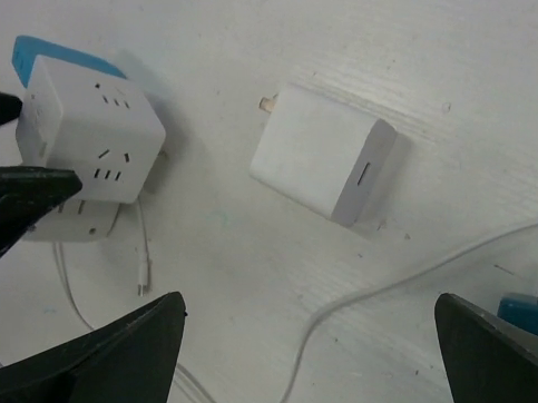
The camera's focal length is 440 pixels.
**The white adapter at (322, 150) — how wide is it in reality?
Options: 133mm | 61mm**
61mm

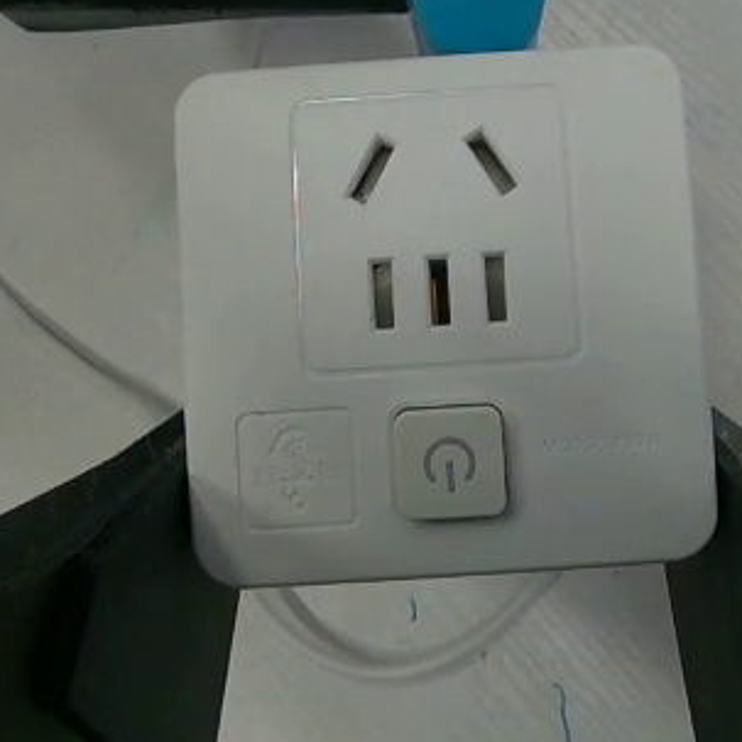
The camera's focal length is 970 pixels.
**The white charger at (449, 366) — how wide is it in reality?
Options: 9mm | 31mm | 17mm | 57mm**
57mm

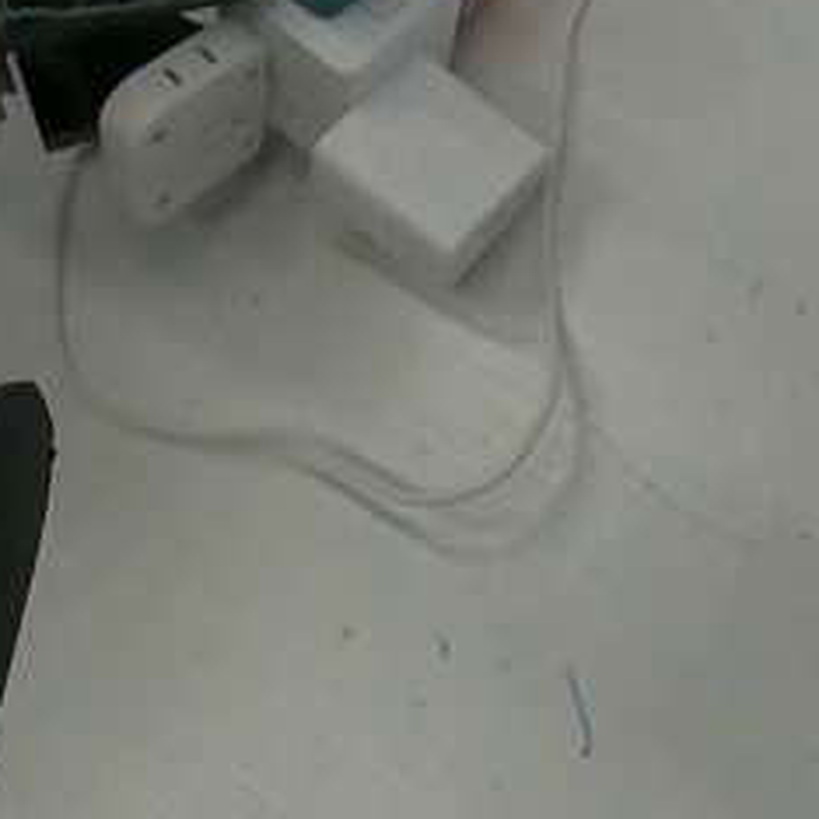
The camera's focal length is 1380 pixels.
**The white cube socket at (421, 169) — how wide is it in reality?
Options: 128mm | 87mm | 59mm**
59mm

